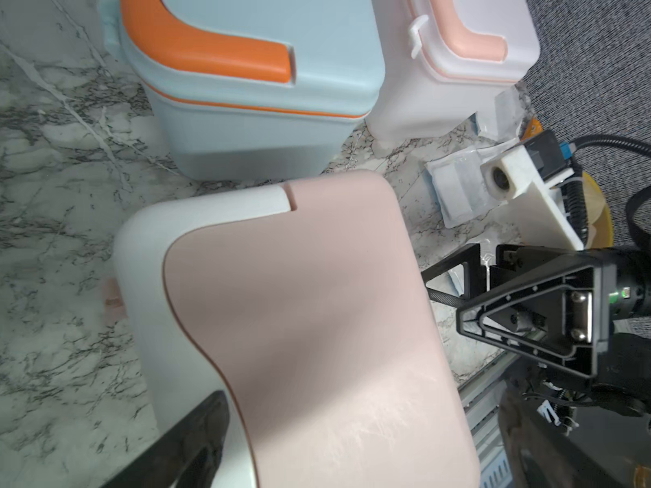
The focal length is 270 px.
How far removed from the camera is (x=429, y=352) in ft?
0.49

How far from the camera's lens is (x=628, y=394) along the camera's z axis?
28.2 cm

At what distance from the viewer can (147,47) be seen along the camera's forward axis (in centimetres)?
14.5

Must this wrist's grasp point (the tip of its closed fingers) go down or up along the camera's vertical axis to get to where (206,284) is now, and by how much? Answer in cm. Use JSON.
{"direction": "up", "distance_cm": 3.6}

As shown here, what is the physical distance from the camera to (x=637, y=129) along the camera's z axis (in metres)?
0.45

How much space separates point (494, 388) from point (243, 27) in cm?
45.8

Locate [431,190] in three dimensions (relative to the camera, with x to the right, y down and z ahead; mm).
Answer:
(157, -73, 381)

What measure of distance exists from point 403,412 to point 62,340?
0.834 feet

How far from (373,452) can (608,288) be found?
14.4 cm

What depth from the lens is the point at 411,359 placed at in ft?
0.47

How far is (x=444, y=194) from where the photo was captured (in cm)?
38.6

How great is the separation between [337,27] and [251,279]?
0.16m

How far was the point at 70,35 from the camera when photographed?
270 millimetres

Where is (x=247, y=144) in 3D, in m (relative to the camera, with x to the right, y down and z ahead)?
(-0.058, -0.072, 0.219)

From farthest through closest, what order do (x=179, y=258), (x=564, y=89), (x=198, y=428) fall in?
(x=564, y=89), (x=179, y=258), (x=198, y=428)

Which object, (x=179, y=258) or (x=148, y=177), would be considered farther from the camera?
(x=148, y=177)

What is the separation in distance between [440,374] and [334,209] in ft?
0.35

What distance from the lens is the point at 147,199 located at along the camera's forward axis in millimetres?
264

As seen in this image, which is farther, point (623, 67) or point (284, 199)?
point (623, 67)

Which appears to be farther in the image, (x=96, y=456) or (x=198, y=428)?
(x=96, y=456)

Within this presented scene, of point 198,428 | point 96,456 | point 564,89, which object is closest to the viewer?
point 198,428

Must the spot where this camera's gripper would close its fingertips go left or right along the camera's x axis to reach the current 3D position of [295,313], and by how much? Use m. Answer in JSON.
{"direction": "left", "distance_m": 0.025}

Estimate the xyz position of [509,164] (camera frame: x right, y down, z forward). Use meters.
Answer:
(0.120, -0.048, 0.164)

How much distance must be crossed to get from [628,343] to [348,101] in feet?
1.35

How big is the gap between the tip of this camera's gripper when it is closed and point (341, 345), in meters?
0.04

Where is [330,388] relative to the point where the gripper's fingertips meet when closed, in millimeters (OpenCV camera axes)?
(-9, 12, 35)

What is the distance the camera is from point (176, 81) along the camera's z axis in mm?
154
